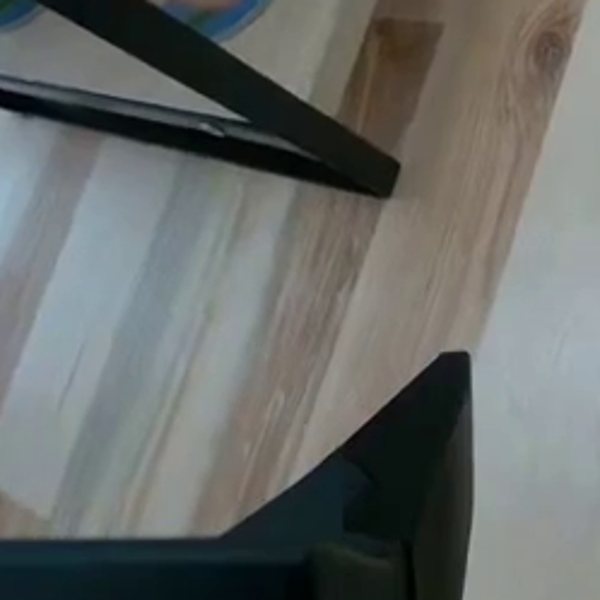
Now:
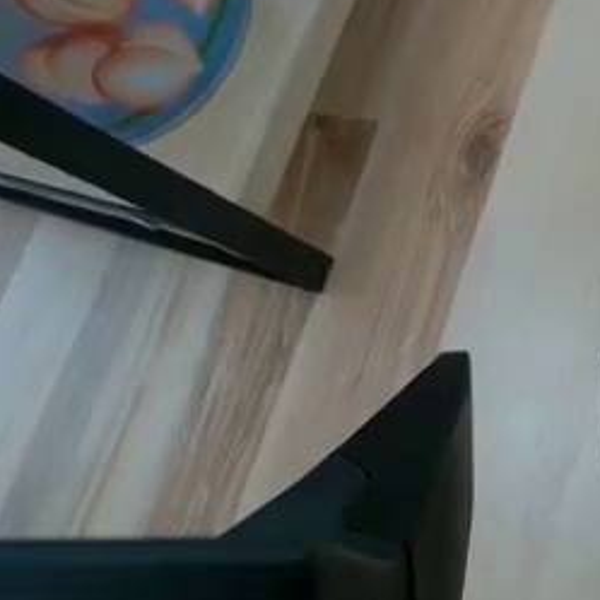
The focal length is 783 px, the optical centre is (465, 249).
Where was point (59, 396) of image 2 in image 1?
[132, 312]
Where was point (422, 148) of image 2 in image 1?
[488, 50]
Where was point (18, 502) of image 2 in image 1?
[99, 415]
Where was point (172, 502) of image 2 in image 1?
[248, 410]
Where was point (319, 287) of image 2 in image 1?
[387, 193]
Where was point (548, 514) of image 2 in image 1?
out of view
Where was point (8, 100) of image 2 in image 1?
out of view
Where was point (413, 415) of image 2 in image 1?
on the gripper
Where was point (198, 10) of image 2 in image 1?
out of view
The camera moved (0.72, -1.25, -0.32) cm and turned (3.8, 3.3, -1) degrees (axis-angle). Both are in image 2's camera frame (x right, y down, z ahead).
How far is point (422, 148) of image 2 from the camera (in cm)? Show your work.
Match in image 1: (488, 50)
Lens distortion: small
Without the rotation = (488, 50) rotated by (-3.8, -3.3, 1) degrees = (446, 105)
Disparity in y = 105 - 148 = -43 px
Pixels from centre = 105 - 249 = -144 px
Depth = (focal length · move down - pixels from centre · move ahead) / disparity = (783 · (-1.25) - (-144) · (-0.32)) / (-43) = (-978.75 - 46.08) / (-43) = -1024.83 / (-43) = 23.8 cm
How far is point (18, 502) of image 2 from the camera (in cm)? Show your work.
Match in image 1: (99, 415)
Lens distortion: too large to triangulate
Depth ≈ 24.8 cm
